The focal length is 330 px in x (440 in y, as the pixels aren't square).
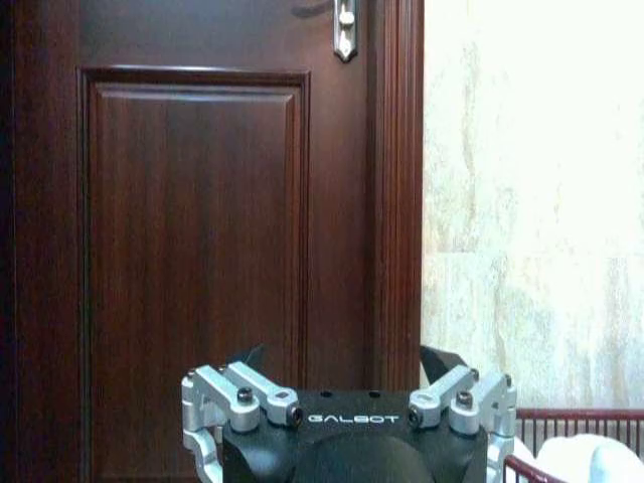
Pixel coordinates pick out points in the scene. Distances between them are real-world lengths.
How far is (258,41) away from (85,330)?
1.776 ft

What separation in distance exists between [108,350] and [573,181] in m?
0.893

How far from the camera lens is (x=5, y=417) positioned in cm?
60.7

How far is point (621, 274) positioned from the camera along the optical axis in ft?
1.883

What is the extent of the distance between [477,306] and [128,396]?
0.670 meters

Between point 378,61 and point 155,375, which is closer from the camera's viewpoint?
point 378,61

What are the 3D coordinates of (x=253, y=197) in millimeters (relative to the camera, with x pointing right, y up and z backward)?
(-145, 68, -646)

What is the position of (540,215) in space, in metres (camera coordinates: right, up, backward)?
(0.373, 0.036, -0.567)

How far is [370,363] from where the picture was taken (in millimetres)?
589

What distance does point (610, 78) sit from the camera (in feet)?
1.878

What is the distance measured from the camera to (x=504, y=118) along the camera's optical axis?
1.849 feet

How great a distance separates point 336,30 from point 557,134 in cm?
42.8

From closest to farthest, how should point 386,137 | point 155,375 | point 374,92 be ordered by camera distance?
point 386,137
point 374,92
point 155,375

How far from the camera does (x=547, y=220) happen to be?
0.567 m

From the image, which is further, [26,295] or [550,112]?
[26,295]

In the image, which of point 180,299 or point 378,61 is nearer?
point 378,61

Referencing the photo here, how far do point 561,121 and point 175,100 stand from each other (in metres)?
0.710

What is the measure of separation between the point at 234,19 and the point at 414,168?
16.30 inches

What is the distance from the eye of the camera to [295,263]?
0.650 metres

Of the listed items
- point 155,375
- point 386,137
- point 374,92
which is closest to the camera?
point 386,137

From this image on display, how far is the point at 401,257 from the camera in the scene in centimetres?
54.1

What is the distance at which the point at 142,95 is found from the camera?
63.3 cm

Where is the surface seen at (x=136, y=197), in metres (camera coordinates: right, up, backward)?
(-0.370, 0.066, -0.634)
